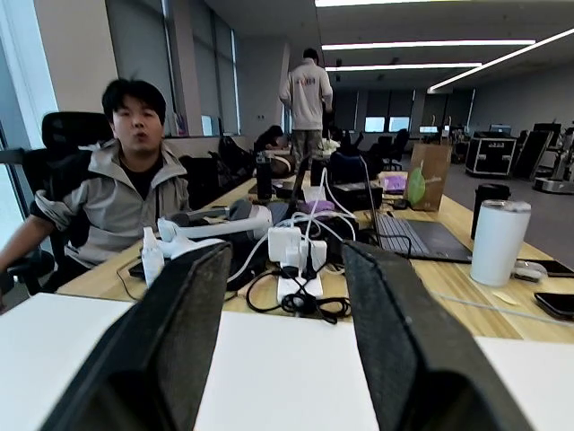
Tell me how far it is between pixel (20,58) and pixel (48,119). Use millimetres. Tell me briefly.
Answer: Just about 404 millimeters.
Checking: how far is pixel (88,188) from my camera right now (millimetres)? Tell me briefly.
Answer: I'd say 930 millimeters.
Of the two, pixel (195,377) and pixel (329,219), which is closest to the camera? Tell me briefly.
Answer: Pixel (195,377) is the nearer one.
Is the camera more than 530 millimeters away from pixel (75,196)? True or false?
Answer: true
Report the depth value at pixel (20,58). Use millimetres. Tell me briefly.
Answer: Close to 1163 millimeters.
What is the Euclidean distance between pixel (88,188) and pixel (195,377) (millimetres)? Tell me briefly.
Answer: I get 1096 millimeters.
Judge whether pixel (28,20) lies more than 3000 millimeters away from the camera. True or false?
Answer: false
